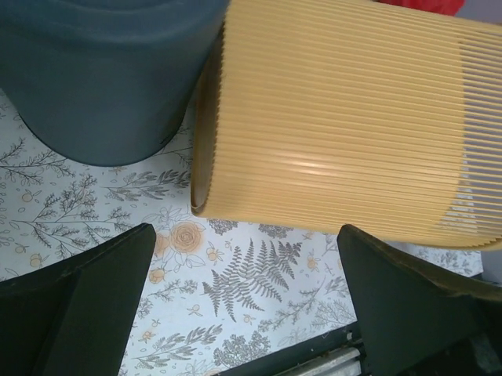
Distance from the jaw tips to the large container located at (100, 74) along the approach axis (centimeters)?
About 7.1 cm.
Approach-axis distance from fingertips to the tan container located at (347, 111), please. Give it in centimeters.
Still 10.6 cm.
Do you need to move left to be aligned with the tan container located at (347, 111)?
No.
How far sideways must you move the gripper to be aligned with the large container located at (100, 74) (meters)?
Just about 0.078 m left.
